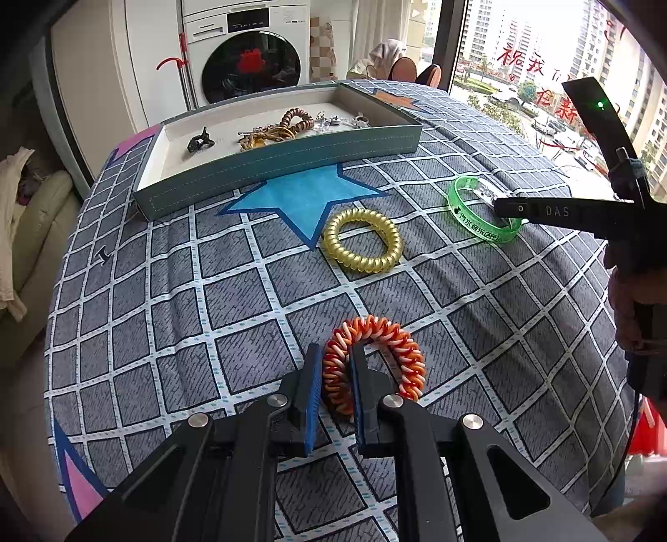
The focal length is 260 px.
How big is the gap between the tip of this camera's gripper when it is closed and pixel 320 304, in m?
0.030

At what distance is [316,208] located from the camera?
0.191 m

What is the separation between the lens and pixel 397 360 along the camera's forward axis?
4.90 inches

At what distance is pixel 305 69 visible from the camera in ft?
3.229

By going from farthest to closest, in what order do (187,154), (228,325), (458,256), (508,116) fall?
(508,116) → (187,154) → (458,256) → (228,325)

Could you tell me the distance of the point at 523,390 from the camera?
115mm

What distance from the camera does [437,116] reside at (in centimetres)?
34.5

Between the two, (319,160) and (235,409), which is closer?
(235,409)

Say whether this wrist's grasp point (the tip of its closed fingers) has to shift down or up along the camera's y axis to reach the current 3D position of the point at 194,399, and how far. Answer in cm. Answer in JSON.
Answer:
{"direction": "down", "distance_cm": 2.5}

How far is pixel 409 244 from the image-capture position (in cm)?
17.2

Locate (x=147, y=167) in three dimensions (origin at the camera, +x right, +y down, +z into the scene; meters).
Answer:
(-0.194, -0.121, 0.191)

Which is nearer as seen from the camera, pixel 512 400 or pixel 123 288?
pixel 512 400

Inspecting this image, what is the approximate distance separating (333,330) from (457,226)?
5.20 inches

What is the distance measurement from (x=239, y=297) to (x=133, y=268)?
0.106 metres

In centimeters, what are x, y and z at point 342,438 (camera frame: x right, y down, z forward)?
(0.3, 7.2, 10.6)

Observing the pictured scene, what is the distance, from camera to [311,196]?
0.199m

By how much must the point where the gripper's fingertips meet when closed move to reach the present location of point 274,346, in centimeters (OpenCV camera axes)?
(-3.2, -0.2, 0.0)

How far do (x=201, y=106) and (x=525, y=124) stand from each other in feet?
16.221

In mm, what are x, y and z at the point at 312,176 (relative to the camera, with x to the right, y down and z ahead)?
(-21, -96, 215)

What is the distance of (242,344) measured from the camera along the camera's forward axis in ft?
0.427

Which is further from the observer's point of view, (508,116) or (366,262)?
(508,116)

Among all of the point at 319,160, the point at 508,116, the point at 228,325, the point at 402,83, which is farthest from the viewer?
the point at 508,116

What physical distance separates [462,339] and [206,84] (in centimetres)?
135.5

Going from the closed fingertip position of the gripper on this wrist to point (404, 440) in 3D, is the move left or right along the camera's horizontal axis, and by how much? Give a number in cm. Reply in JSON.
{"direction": "right", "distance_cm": 1.9}

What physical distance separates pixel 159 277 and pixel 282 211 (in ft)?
0.344

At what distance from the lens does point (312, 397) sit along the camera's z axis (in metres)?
0.083
